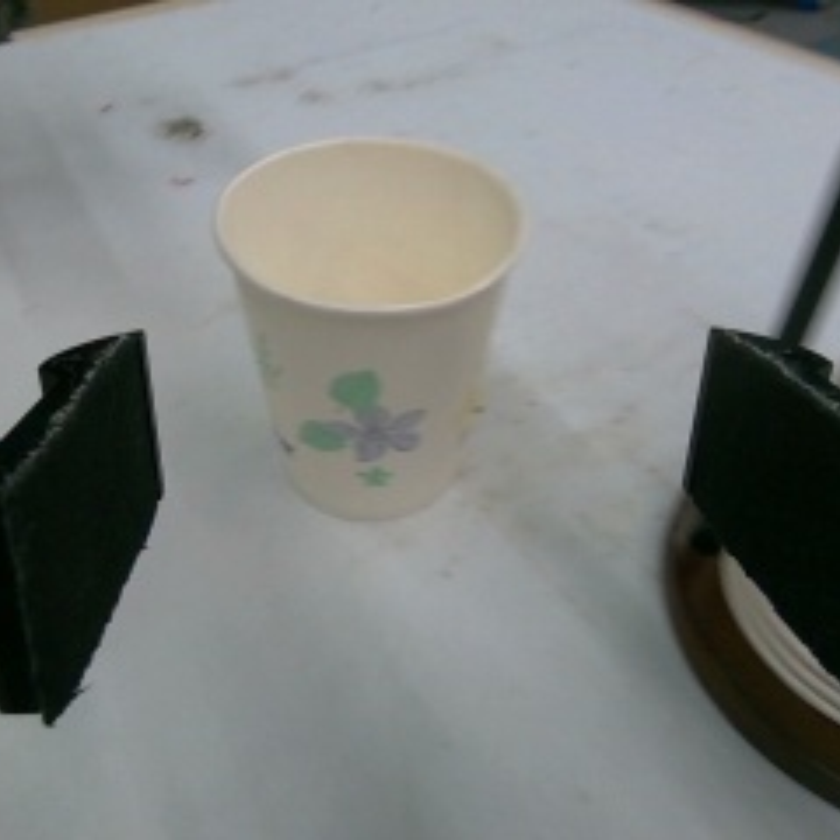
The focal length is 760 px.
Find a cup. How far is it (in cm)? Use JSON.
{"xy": [365, 225], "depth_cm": 20.3}
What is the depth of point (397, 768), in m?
0.164
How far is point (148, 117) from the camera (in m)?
0.397
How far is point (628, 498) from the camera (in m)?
0.215
